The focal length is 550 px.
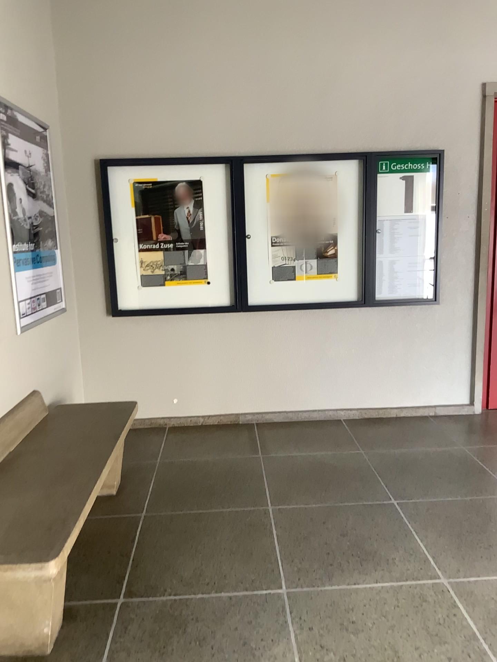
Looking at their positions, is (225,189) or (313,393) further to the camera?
(313,393)

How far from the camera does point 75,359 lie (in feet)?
13.1

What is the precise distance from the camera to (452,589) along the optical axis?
2.27 metres

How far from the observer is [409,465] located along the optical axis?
11.3 ft

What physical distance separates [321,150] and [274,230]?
0.66 meters

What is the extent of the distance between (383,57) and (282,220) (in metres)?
1.34

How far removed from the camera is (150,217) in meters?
4.01

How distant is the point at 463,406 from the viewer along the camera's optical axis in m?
4.39

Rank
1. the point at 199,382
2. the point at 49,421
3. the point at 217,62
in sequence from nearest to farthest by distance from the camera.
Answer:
the point at 49,421 → the point at 217,62 → the point at 199,382

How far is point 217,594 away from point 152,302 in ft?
7.66

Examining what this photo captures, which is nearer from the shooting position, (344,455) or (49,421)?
(49,421)

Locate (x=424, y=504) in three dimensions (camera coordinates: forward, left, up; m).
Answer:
(2.95, -0.93, -0.94)

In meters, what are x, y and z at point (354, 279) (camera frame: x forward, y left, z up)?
(4.17, -0.79, 0.38)

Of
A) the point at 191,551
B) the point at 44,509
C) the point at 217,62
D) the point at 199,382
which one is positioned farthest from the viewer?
the point at 199,382

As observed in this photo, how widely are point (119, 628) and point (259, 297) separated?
2.54m

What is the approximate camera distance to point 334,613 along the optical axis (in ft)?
7.05

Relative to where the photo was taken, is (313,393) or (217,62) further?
(313,393)

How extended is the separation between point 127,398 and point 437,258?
8.47 feet

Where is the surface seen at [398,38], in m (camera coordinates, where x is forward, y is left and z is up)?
(3.90, -1.05, 2.05)

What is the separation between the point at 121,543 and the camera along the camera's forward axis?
2.65 meters

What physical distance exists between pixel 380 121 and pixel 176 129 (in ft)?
4.82

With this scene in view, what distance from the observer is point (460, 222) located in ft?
13.6

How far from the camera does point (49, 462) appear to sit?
2.51m
